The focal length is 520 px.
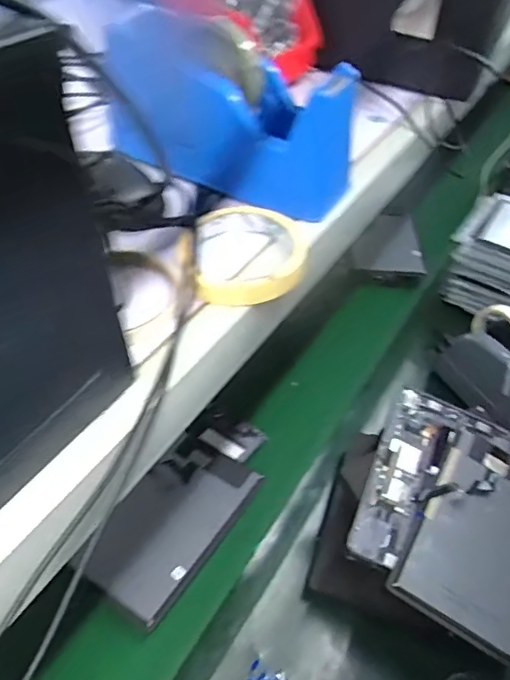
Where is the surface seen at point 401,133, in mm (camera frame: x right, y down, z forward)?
(146, -201, 535)

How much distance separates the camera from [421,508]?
1.916 feet

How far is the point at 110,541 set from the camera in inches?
26.37

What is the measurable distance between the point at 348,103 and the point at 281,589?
0.58 m

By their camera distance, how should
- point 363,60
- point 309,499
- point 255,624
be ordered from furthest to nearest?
point 309,499, point 255,624, point 363,60

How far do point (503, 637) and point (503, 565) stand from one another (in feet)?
0.27

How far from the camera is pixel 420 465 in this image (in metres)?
0.63

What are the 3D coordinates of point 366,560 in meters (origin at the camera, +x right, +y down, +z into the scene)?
(0.120, 0.239, 0.537)

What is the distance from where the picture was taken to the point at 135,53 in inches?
16.21

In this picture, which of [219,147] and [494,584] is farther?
[494,584]

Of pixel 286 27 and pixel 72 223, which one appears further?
pixel 286 27

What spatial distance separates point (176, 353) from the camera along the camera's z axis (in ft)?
1.04

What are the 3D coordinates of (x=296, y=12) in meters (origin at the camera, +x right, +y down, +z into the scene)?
(0.047, -0.341, 0.597)

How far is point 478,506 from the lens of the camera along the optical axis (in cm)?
59.7

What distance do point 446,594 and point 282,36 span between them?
2.059 ft

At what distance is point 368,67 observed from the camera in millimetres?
605

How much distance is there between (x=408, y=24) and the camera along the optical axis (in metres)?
0.57

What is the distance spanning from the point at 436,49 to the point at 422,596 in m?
0.57

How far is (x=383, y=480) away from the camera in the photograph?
0.60 meters

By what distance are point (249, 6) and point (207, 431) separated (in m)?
0.53

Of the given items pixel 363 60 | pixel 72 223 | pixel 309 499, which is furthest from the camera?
pixel 309 499

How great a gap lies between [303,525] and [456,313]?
498 millimetres
